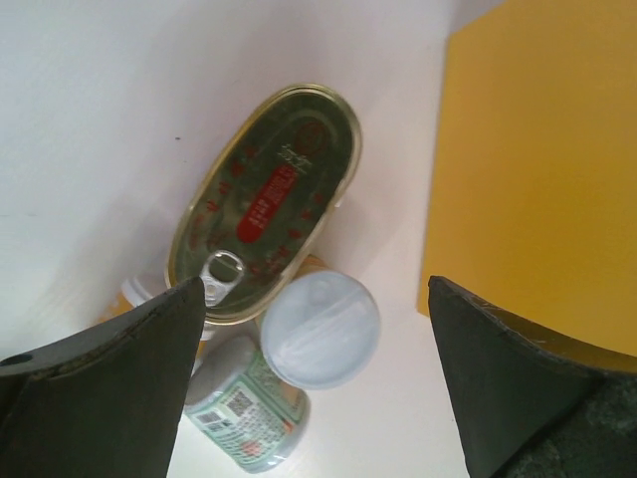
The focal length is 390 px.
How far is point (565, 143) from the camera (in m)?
0.216
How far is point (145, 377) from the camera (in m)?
0.100
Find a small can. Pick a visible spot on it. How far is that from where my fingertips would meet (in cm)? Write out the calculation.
Where the fingertips would meet: pixel (315, 288), depth ≈ 14.9 cm
Small can: pixel (255, 415), depth ≈ 25.2 cm
Forward = object depth - fingertip depth = 25.2 - 14.9 = 10.3 cm
Right of the fingertips ≈ -4.1 cm
Down from the fingertips ≈ 9.7 cm
Total distance = sqrt(forward^2 + right^2 + down^2) = sqrt(10.3^2 + (-4.1)^2 + 9.7^2) = 14.7 cm
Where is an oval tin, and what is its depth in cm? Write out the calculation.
Location: (251, 224)
Edge pixels: (209, 170), (318, 235)
Span in the image = sqrt((318 - 209)^2 + (235 - 170)^2) = 127 px
Actual span ≈ 7.1 cm
Distance = focal length * actual span / span in the image = 390 * 7.1 / 127 = 21.8 cm
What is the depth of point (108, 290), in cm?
27.7
